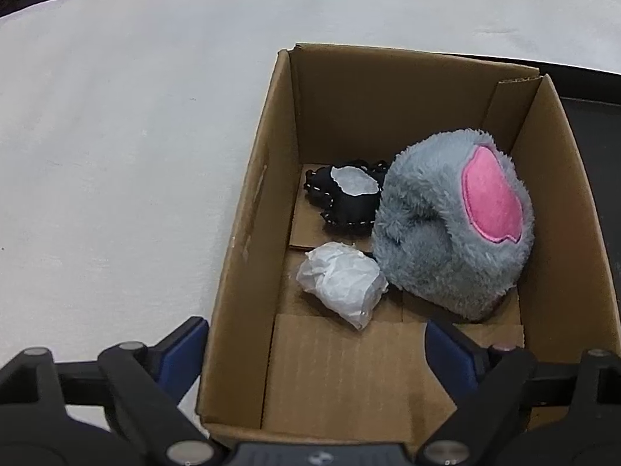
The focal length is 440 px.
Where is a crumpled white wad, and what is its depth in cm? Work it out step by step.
Pixel: (341, 282)
Edges: (307, 253), (377, 303)
Size in pixels = sqrt((377 - 307)^2 + (303 - 253)^2) = 86 px
Real size ≈ 4.0 cm
Distance = focal length * real size / size in pixels = 440 * 4.0 / 86 = 20.5 cm
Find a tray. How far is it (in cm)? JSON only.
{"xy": [618, 111], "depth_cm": 29.9}
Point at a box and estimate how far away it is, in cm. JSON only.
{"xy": [353, 378], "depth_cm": 19.8}
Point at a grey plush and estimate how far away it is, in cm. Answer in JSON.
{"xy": [453, 235], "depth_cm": 17.0}
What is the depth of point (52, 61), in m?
0.43
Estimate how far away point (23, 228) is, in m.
0.28
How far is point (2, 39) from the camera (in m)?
0.50
